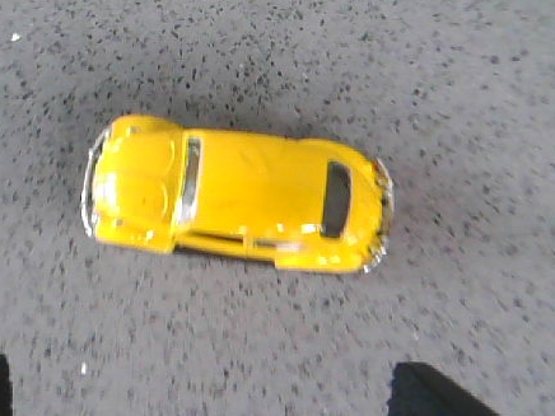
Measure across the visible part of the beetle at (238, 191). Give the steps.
True size ≈ 4.3 cm
Opposite edges: (230, 256), (246, 132)
Size in pixels = √((246 - 230)² + (256 - 132)²) = 125 px
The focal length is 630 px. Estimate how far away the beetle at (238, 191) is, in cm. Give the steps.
Distance from the camera = focal length × true size / size in pixels = 630 × 4.3 / 125 = 21.7 cm
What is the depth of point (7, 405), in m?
0.115
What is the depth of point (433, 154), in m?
0.242
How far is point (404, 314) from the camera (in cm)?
23.7
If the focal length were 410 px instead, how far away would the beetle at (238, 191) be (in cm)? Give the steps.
Distance from the camera = focal length × true size / size in pixels = 410 × 4.3 / 125 = 14.1 cm
